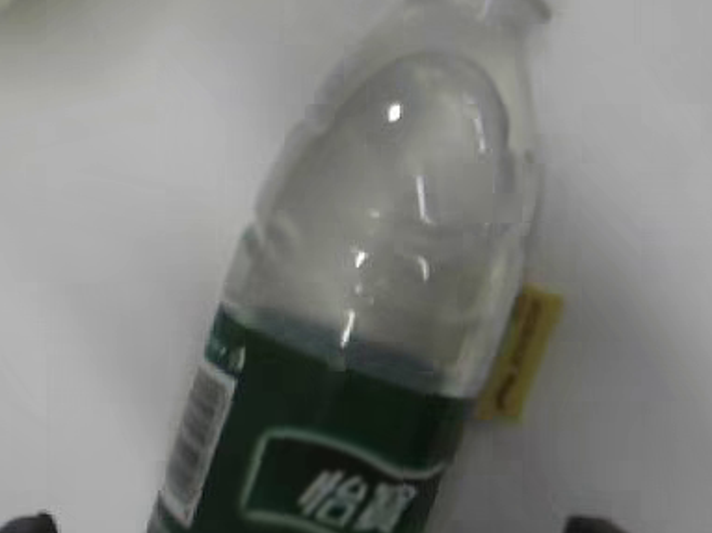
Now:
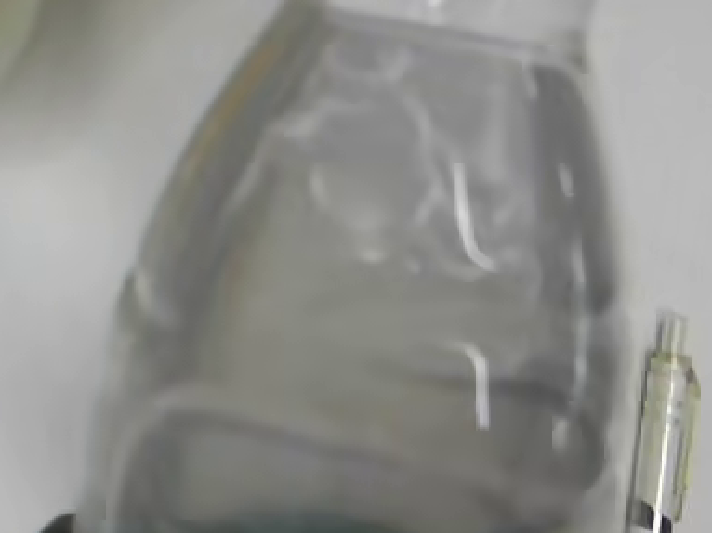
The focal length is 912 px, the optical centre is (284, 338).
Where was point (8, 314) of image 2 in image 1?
[87, 240]
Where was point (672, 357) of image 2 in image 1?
out of view
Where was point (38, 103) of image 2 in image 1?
[95, 12]
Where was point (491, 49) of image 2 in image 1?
out of view
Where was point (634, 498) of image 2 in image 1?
out of view
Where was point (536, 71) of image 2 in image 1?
out of view
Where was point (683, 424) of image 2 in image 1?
out of view
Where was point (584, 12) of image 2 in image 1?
out of view
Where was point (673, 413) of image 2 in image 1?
out of view
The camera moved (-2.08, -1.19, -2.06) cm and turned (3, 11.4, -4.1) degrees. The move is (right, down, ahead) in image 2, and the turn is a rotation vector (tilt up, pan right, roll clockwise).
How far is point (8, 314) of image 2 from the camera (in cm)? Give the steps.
Same point in image 1: (87, 240)
Lens distortion: small
Corrected for the turn = (87, 240) rotated by (-3, -11.4, 4.1) degrees = (-106, 262)
Disparity in x = -106 - 8 = -114 px
Pixels from centre = -106 - 284 = -390 px
Depth = (focal length · move right - pixels from centre · move ahead) / disparity = (912 · (-2.08) - (-390) · (-2.06)) / (-114) = (-1896.96 - 803.4) / (-114) = -2700.36 / (-114) = 23.7 cm
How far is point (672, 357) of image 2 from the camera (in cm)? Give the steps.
Same point in image 1: out of view, so can't triangulate
Depth ≈ 25.3 cm
